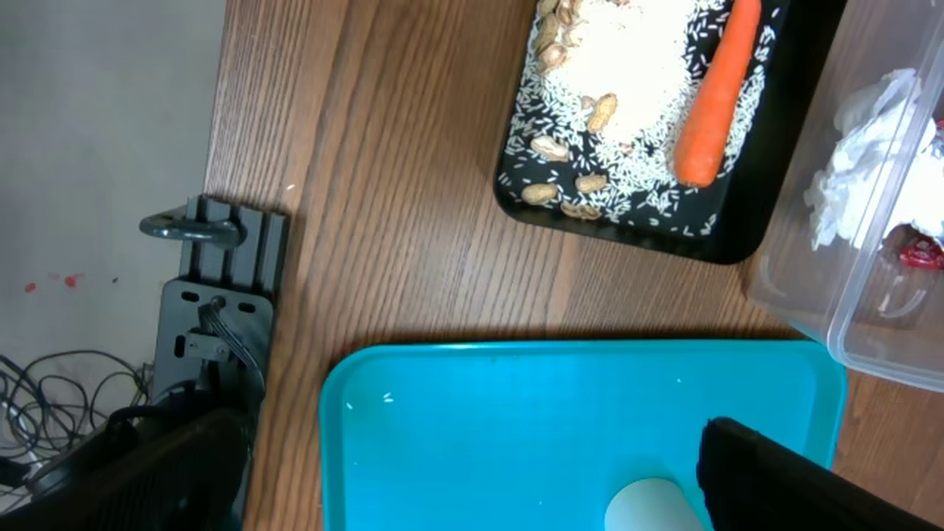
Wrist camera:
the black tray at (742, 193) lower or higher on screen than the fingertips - higher
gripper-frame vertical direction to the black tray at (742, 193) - down
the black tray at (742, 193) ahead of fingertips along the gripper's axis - 255 millimetres
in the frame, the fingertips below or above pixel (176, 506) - above
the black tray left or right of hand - right
